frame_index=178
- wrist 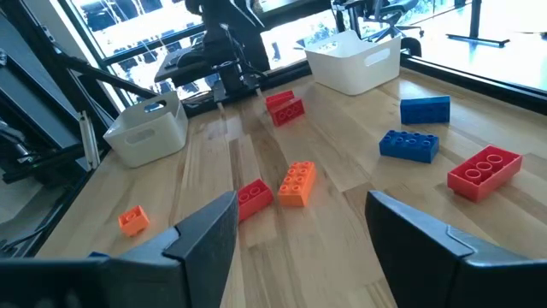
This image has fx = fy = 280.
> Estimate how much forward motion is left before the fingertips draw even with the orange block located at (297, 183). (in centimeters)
21.7
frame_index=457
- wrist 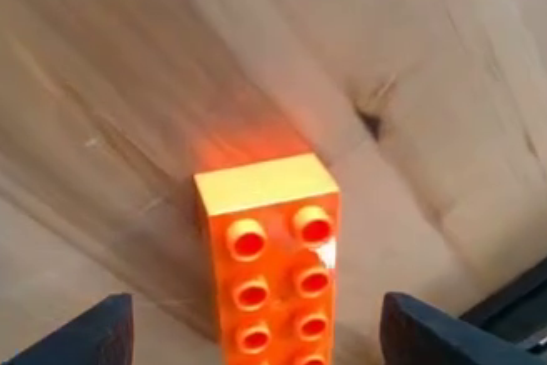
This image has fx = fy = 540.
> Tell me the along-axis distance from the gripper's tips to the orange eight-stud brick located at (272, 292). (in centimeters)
2.4
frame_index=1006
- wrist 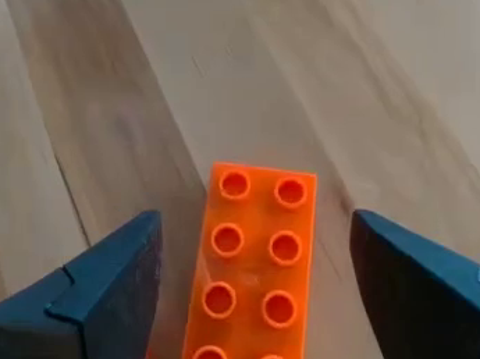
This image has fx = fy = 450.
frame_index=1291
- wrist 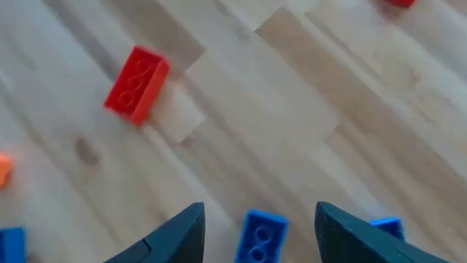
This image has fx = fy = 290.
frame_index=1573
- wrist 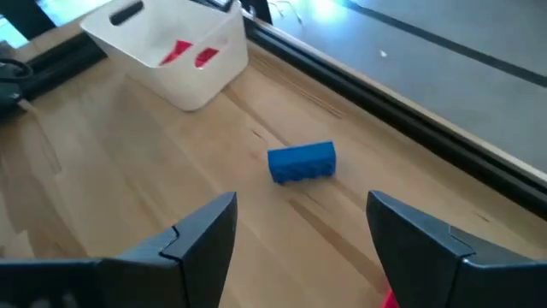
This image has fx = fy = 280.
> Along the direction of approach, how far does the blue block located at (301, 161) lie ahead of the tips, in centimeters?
14.4
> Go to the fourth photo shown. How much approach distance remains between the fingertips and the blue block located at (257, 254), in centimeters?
9.8
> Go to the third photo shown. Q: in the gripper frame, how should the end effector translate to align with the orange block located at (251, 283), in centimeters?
left 0.2, down 2.0
